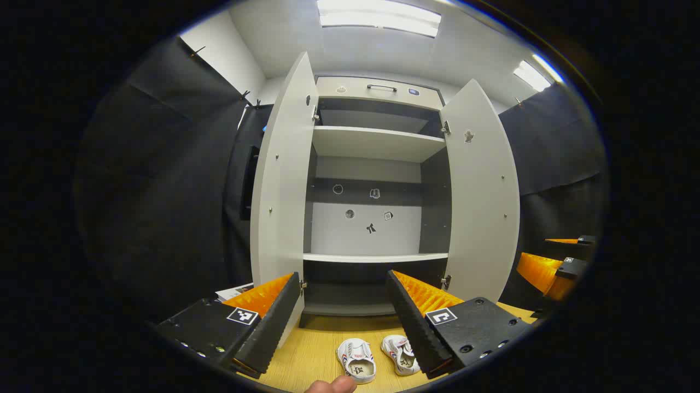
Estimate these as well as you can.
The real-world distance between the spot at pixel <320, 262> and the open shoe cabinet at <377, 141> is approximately 0.574 m.
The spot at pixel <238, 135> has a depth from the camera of 0.868 m.
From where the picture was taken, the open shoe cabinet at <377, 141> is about 0.585 m away.
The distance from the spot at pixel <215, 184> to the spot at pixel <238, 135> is 0.400 m.
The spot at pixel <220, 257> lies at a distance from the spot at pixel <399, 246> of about 0.905 m.
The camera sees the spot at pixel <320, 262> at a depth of 0.659 m.
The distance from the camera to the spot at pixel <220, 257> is 0.686 m.
